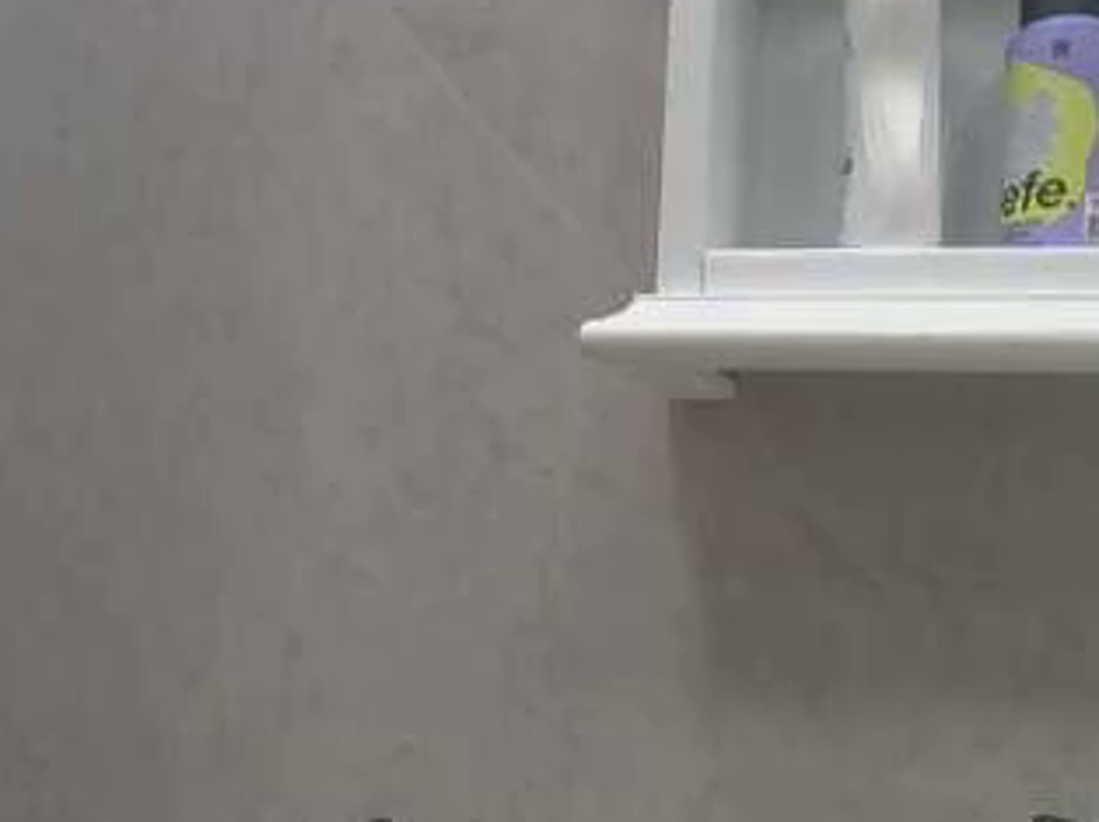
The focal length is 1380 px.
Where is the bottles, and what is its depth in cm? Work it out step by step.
Location: (897, 64)
Endpoints: (847, 60), (938, 61)
Span in pixels = √((938 - 847)² + (61 - 60)²) = 91 px
Physical span ≈ 3.3 cm
Depth = focal length · physical span / span in pixels = 1380 · 3.3 / 91 = 50.0 cm
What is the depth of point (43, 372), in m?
0.677
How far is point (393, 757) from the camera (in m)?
0.623
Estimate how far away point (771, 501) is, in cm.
58.3
